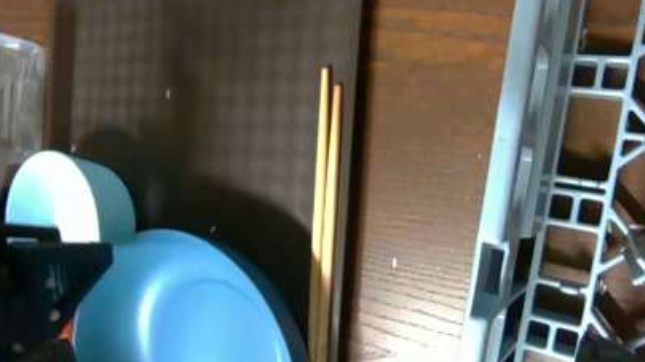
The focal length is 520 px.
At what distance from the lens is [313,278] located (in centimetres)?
33.8

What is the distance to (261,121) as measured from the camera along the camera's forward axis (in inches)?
14.35

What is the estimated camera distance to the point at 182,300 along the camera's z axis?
0.396 meters

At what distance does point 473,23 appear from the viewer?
29.5 cm

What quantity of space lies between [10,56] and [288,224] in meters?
0.300

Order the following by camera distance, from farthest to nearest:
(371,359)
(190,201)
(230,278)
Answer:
(190,201), (230,278), (371,359)

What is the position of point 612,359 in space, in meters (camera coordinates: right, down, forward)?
(0.050, 0.031, 0.088)

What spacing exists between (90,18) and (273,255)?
271mm

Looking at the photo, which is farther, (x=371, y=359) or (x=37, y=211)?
(x=37, y=211)

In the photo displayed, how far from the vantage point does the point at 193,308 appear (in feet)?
1.284

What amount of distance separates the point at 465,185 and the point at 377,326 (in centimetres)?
10.4

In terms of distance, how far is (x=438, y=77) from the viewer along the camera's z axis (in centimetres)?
30.5

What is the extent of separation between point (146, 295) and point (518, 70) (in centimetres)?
32.6

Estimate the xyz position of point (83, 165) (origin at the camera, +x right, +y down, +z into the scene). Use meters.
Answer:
(-0.190, -0.012, 0.414)

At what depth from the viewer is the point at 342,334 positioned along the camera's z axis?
1.104 ft

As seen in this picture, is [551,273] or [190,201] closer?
[551,273]

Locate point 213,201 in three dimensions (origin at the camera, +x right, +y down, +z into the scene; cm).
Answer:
(-8.1, 1.6, 38.6)

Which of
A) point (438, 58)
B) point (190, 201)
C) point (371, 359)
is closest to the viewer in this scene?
point (438, 58)

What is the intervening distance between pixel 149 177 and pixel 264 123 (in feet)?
0.388

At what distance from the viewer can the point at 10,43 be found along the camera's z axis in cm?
45.4

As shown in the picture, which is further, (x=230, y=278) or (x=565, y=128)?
(x=230, y=278)

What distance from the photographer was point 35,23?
49.1 centimetres

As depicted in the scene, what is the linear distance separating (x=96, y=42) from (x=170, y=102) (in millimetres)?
103
